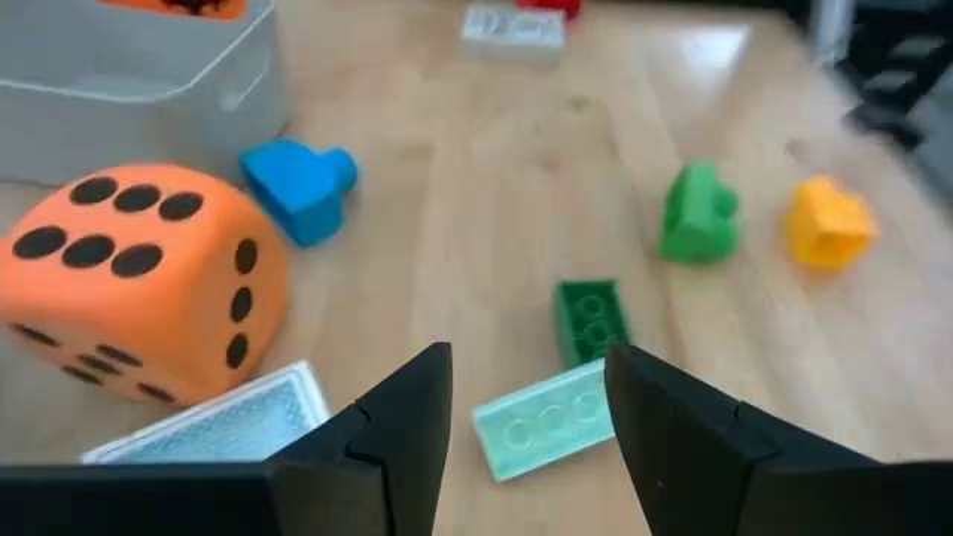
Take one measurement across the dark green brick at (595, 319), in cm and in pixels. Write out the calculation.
Actual size ≈ 3.4 cm
Edges: (556, 327), (621, 314)
Size in the image = √((621 - 556)² + (327 - 314)²) = 66 px
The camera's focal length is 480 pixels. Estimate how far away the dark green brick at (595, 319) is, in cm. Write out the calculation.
Distance from the camera = focal length · actual size / size in the image = 480 · 3.4 / 66 = 24.7 cm
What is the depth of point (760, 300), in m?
0.284
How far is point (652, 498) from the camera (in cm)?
8.3
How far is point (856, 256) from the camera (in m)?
0.311
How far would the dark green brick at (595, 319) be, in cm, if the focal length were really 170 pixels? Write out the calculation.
Distance from the camera = focal length · actual size / size in the image = 170 · 3.4 / 66 = 8.8 cm
